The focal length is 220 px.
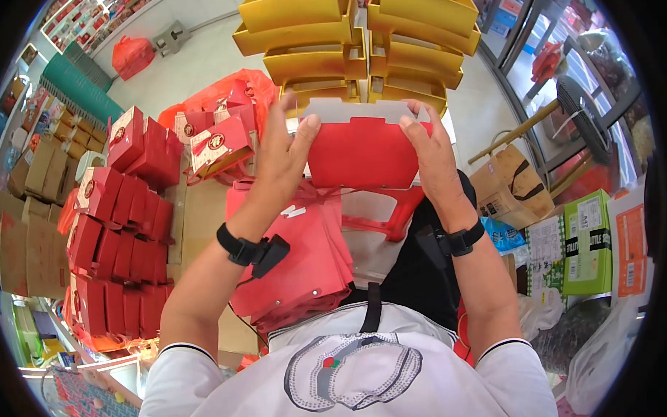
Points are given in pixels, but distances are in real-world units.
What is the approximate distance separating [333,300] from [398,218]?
0.345 metres

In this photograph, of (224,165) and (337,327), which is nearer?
(337,327)

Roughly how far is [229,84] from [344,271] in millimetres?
879

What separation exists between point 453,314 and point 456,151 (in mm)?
788

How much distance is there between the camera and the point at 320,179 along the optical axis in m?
0.391

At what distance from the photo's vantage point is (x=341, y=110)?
0.272 metres

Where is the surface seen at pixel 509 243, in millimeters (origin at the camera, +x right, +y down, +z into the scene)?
(620, 120, 595)

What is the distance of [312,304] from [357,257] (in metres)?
0.506

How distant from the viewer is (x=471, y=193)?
0.481 m

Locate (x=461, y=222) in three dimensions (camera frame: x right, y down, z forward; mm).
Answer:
(172, 19, 263)

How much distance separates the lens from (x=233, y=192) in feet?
1.364

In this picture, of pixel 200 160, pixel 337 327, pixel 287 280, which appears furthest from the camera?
pixel 200 160

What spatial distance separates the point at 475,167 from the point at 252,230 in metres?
1.029

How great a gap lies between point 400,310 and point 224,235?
0.294 meters

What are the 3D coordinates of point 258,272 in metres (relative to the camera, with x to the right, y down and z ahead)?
(-0.112, 0.097, 0.315)

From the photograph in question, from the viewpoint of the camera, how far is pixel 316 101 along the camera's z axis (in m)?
0.282

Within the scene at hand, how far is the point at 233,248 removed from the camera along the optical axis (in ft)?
0.861

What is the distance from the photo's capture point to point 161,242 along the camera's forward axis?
0.545 metres

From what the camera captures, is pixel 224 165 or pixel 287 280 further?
pixel 224 165

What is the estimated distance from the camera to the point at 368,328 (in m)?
0.293

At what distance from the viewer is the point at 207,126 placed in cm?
69.3

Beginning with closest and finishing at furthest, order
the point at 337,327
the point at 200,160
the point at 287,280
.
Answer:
the point at 337,327 < the point at 287,280 < the point at 200,160

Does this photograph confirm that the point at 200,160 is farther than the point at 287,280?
Yes
